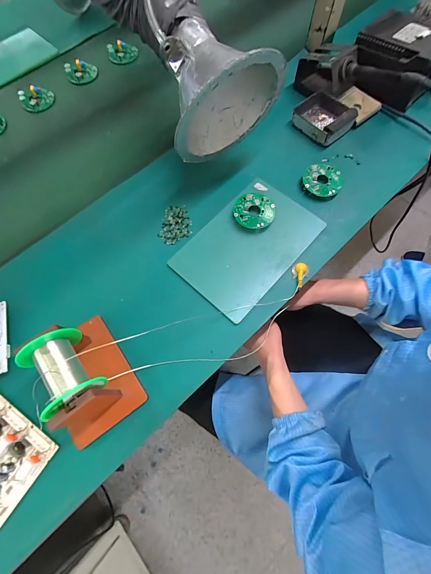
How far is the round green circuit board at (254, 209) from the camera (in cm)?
43.5
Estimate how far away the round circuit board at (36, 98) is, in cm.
56.7
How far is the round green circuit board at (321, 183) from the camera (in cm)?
45.5
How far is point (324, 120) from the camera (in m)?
0.478
